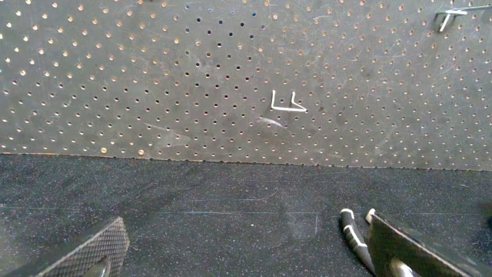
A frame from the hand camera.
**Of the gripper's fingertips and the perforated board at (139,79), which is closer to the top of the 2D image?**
the perforated board at (139,79)

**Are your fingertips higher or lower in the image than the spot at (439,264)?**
higher

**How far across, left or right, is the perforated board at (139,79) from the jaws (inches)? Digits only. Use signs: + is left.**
5.7

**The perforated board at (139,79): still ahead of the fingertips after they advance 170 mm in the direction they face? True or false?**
true

